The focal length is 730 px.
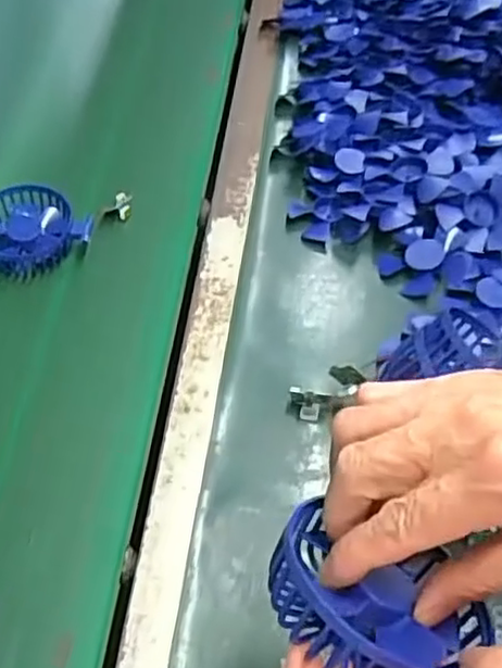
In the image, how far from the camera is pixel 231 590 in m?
0.456

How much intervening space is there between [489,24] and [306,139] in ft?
0.712

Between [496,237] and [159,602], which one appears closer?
[159,602]

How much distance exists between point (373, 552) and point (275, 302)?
376 mm

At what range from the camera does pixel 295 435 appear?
0.541 meters

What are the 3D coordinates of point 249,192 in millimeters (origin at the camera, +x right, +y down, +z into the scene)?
(-6, -129, 702)

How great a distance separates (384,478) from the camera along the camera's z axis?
0.278 m

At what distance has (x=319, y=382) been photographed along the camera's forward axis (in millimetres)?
571

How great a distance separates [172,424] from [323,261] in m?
0.209

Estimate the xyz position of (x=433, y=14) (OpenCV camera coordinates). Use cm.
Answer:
(17.4, -31.2, 79.0)

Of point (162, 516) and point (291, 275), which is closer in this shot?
point (162, 516)

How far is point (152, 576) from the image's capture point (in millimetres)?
465

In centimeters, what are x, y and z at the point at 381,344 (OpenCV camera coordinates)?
(10.1, 1.2, 60.0)

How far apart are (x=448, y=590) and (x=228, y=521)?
0.230 m

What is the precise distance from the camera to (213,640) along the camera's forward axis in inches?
17.26

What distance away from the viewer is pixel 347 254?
0.672 metres

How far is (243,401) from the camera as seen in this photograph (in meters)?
0.565

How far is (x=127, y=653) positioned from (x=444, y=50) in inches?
24.99

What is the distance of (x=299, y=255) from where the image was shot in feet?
2.157

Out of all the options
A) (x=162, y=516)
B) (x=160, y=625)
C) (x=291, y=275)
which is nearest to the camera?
(x=160, y=625)

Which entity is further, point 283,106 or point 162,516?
point 283,106

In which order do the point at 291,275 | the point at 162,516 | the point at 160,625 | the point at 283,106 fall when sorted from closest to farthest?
the point at 160,625 < the point at 162,516 < the point at 291,275 < the point at 283,106

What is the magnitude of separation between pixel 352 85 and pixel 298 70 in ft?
0.282
